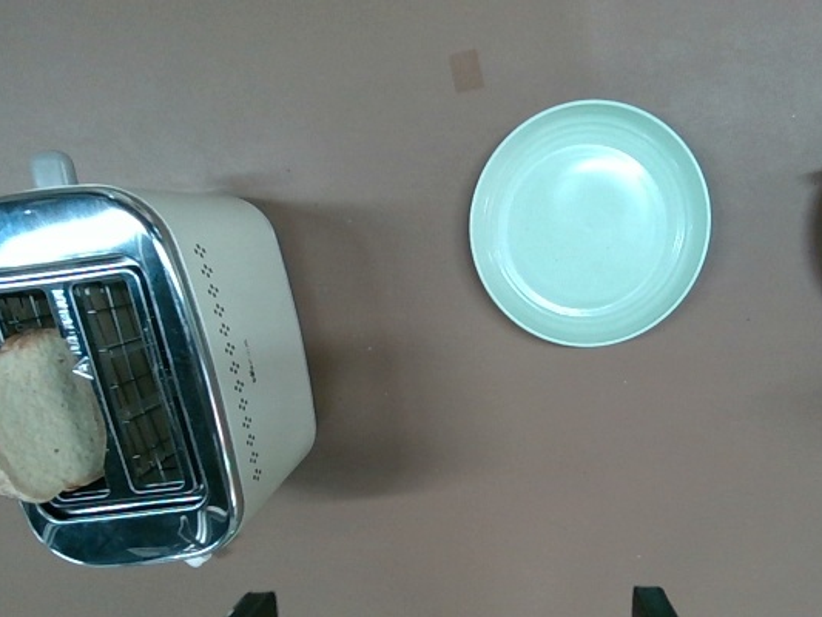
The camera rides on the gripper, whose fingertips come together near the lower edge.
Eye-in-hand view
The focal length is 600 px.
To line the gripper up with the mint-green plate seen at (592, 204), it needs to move 9.1 centimeters to the right.
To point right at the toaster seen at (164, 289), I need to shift 19.0 centimeters to the left and 9.8 centimeters up.
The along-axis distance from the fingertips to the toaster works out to 20.2 centimeters.
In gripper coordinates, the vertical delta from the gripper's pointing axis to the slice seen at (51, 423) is 1.4 centimeters up.
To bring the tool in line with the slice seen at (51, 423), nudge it left.
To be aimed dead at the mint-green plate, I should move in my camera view up.
